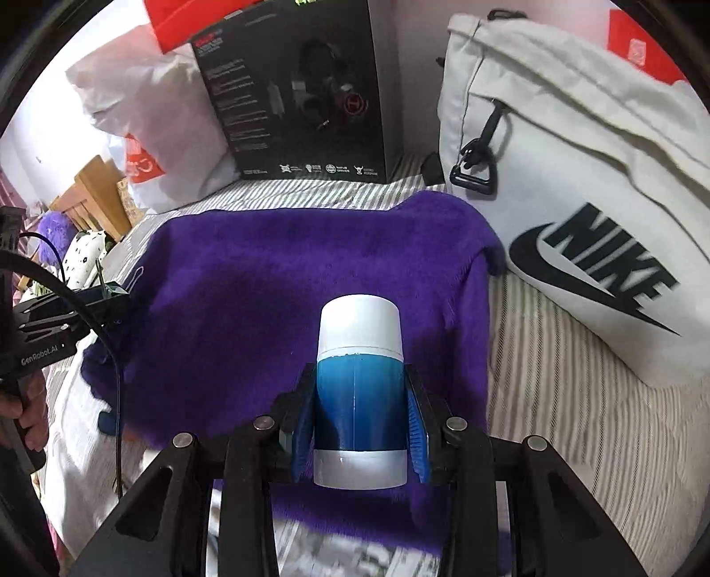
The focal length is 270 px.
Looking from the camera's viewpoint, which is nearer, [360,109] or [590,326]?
[590,326]

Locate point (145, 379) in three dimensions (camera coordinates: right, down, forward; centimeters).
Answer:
(-19.5, 7.0, 18.3)

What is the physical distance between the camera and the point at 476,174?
0.522 feet

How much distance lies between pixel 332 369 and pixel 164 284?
25.3 cm

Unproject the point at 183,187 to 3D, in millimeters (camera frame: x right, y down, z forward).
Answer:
(-249, -160, 299)

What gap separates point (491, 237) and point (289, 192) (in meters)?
0.239

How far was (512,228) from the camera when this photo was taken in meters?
0.163

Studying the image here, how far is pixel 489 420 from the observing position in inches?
5.73

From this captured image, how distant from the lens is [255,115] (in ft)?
0.796

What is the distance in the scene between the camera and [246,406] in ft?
0.538

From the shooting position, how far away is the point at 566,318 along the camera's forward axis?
172mm

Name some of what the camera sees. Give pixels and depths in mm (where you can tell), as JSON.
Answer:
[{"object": "clip", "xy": [100, 273]}, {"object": "purple towel", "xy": [284, 288], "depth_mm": 215}, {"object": "white cap", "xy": [360, 326], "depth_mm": 101}]

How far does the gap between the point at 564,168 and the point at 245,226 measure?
25.9cm

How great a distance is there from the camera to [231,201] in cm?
31.8

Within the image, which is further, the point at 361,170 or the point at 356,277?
the point at 361,170

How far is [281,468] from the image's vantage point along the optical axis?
6.1 centimetres

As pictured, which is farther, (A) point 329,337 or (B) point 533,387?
(B) point 533,387

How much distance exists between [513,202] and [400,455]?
161 mm
